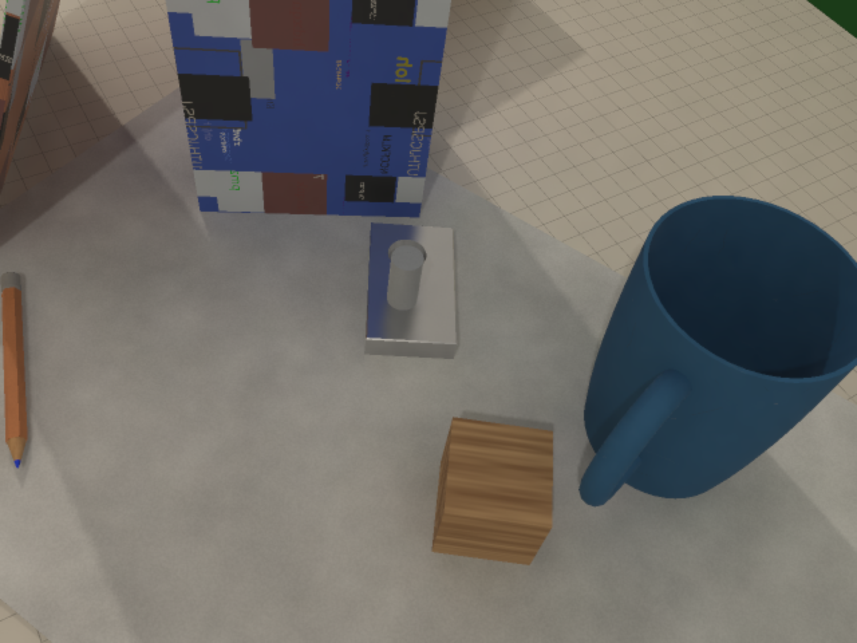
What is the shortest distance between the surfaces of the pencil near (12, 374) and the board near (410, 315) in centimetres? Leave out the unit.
12.3
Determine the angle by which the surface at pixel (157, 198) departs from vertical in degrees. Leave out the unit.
90
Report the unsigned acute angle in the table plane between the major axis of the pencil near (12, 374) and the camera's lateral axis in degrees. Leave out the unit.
73
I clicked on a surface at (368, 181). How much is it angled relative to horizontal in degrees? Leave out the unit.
90
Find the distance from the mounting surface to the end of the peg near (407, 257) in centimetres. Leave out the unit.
2.5
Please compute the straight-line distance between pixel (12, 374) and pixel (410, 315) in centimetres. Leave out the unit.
14.7
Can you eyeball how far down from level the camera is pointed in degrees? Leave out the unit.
54
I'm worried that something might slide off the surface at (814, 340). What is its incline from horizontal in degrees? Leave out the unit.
88
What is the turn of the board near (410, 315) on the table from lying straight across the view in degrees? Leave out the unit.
90
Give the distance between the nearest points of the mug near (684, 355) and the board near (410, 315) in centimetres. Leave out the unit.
5.2
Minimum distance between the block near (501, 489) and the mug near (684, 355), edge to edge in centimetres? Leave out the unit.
0.8
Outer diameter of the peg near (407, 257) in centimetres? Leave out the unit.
1.2
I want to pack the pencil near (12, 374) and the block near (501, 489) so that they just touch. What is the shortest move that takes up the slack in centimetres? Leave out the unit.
14.3
